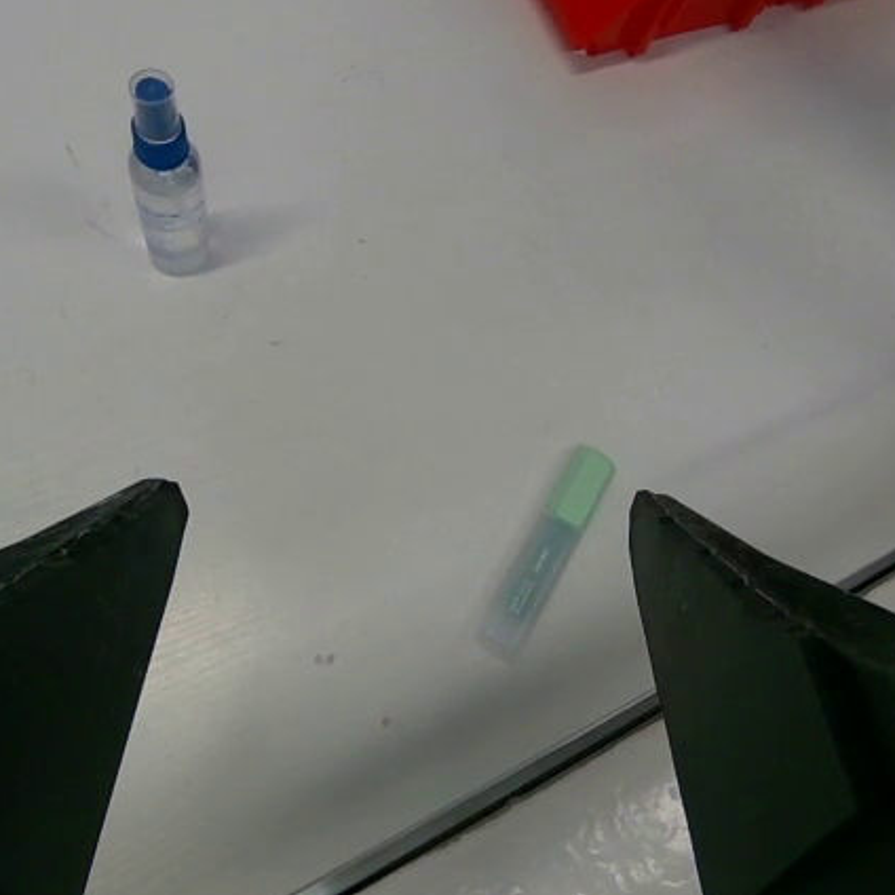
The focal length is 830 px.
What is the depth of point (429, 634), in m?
0.399
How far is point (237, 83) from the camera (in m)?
0.477
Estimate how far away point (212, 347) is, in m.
0.423
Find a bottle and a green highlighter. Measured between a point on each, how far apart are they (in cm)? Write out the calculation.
Bottle: at (165, 172), depth ≈ 35.1 cm
Green highlighter: at (547, 575), depth ≈ 41.9 cm
Gap across the image ≈ 25.2 cm
Depth gap = 41.9 - 35.1 = 6.8 cm
Total distance = √(gap across the image² + depth gap²) = √(25.2² + 6.8²) = 26.1 cm
